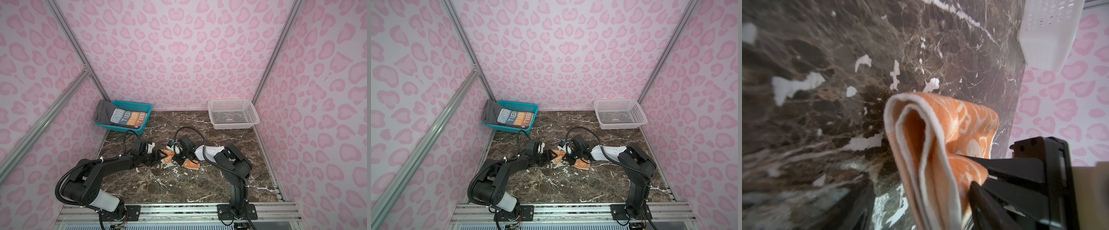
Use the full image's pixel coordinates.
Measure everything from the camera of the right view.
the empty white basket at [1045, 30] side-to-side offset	right: 11.5 inches
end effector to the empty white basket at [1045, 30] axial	11.0 inches
